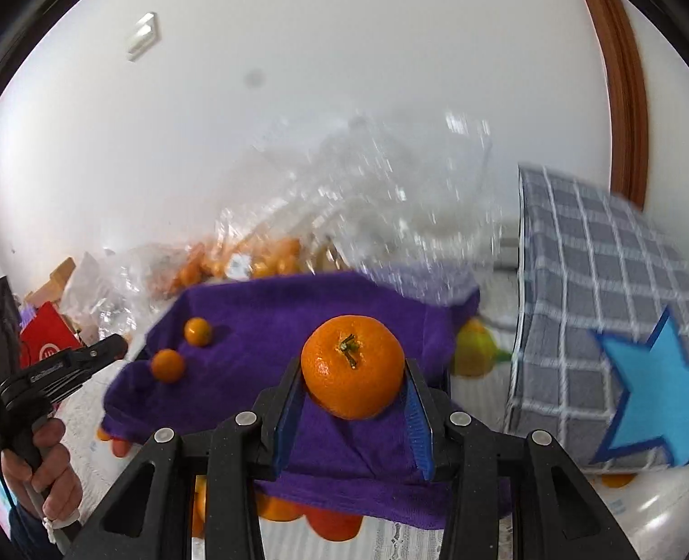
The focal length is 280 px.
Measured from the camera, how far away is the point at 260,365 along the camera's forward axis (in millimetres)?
251

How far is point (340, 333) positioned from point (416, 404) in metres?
0.041

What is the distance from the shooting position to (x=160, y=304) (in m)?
0.387

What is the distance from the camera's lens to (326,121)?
1.216 feet

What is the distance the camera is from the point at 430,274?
240mm

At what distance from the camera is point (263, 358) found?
258 millimetres

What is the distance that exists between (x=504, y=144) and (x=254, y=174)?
38.2cm

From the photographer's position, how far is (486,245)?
22.6 centimetres

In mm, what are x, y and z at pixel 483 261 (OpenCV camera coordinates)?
(119, -17, 221)

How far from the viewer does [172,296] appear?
1.346 feet

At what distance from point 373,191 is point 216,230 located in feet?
0.902

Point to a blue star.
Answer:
[620,348]

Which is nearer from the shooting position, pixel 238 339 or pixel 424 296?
pixel 424 296

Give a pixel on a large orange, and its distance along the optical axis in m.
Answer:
(352, 366), 0.101 m

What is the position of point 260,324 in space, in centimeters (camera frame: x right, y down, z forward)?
(-9.5, 4.9, 30.3)

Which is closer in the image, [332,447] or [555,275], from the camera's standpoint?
[332,447]

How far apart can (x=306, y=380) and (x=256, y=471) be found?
4.7 centimetres

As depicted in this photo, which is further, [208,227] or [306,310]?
[208,227]

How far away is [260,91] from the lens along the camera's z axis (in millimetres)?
350

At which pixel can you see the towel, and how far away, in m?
(266, 330), 0.292 m
